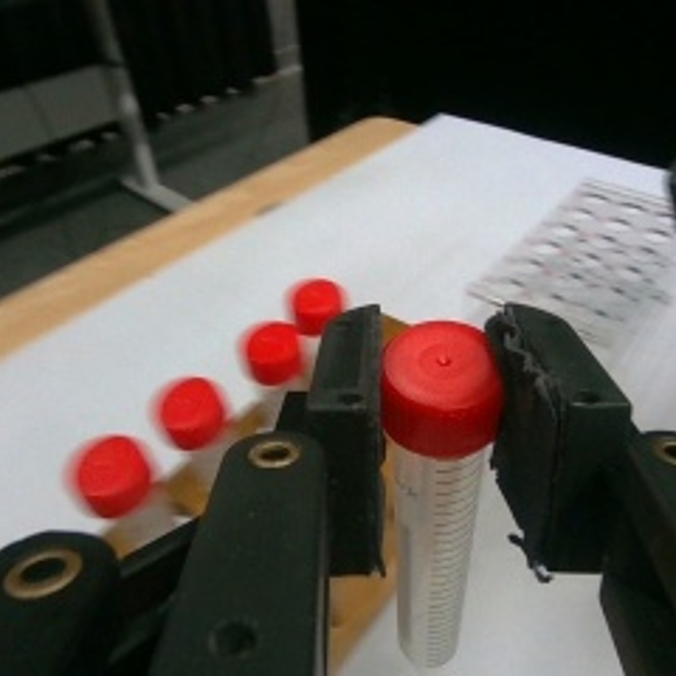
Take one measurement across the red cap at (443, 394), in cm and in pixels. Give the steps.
Actual size ≈ 2.2 cm
Endpoints: (443, 322), (443, 457)
Apparent size = 457 - 322 = 135 px
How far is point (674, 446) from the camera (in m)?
0.07
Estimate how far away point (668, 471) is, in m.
0.07
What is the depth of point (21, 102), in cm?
154.1
